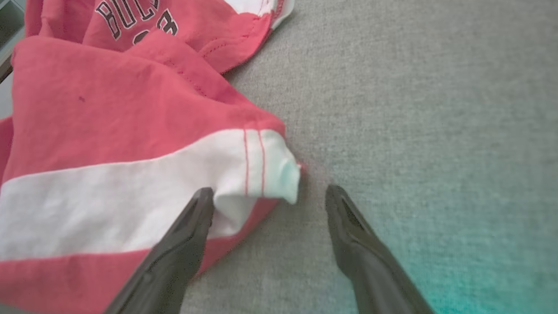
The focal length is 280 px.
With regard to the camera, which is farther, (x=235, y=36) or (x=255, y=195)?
(x=235, y=36)

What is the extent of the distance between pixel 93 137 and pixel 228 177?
6.6 cm

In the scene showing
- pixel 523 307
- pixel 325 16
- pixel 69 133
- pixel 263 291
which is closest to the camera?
pixel 523 307

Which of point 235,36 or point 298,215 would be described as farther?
point 235,36

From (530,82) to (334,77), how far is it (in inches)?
2.74

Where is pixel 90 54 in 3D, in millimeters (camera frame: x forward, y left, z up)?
(125, 88, 48)

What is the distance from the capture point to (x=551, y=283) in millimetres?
69

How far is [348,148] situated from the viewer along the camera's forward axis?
10.7cm

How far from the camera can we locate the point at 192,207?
0.090 meters

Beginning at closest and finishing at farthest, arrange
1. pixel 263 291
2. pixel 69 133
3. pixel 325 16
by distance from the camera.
pixel 263 291 → pixel 69 133 → pixel 325 16

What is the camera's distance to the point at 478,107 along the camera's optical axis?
0.098 m

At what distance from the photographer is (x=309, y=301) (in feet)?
0.283

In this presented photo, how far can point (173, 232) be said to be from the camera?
8.0cm

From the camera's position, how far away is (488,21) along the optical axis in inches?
4.57

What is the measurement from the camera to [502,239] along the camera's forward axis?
0.077 metres

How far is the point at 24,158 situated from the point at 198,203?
8.6 cm

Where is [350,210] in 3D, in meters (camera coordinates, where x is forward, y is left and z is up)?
(0.090, -0.023, -0.017)

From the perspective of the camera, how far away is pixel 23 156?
0.111 meters

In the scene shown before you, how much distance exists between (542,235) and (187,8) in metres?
0.179

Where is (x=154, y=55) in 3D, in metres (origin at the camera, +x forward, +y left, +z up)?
(0.133, 0.060, 0.049)

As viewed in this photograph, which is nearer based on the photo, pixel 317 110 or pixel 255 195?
pixel 255 195

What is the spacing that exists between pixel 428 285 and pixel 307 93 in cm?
8.7

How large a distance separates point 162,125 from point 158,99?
0.038 ft
